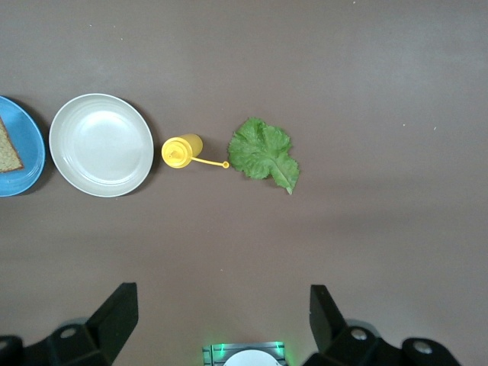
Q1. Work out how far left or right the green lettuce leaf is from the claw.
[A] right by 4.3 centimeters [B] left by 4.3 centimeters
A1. [A] right by 4.3 centimeters

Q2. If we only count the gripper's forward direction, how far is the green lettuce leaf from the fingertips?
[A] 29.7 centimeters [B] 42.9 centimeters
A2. [B] 42.9 centimeters

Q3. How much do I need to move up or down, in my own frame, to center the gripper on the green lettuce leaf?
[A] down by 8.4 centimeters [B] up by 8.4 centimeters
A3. [B] up by 8.4 centimeters

